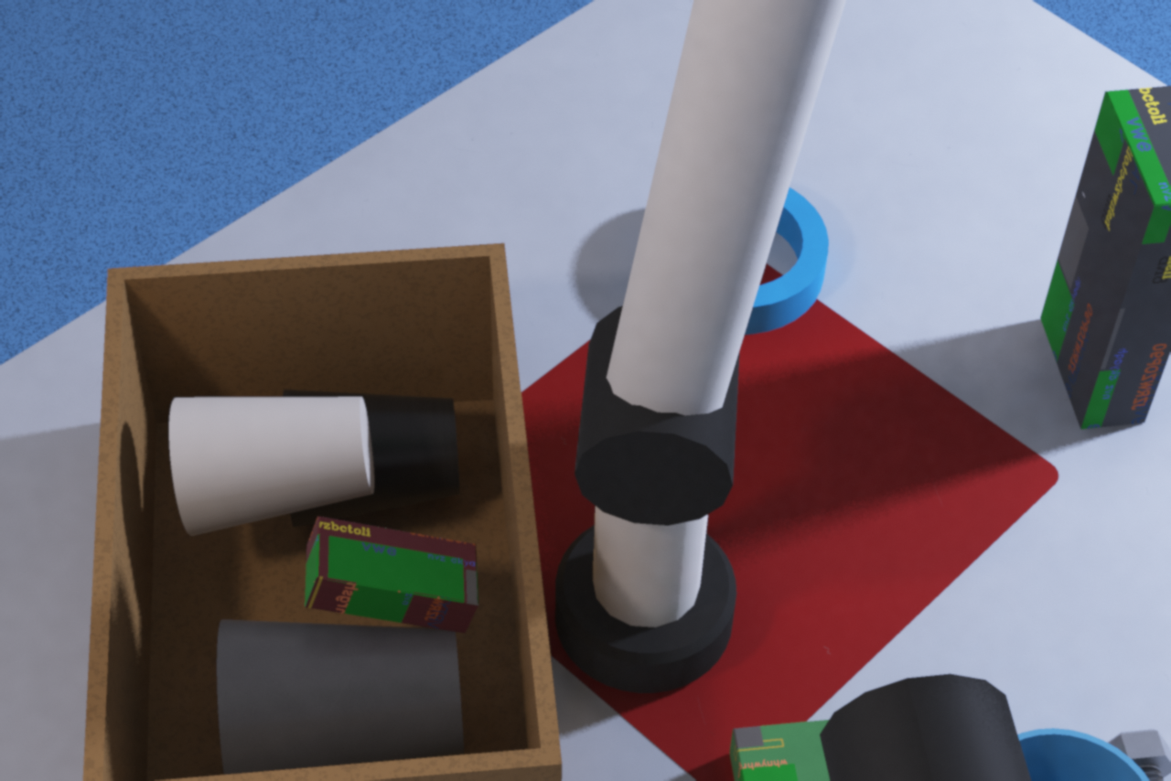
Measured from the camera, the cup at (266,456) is 995 mm away.
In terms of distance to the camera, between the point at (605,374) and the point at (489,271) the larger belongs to the point at (489,271).
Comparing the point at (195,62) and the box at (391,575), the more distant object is the point at (195,62).
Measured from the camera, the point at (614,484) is 924 mm away.
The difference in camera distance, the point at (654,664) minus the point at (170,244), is -1209 mm.
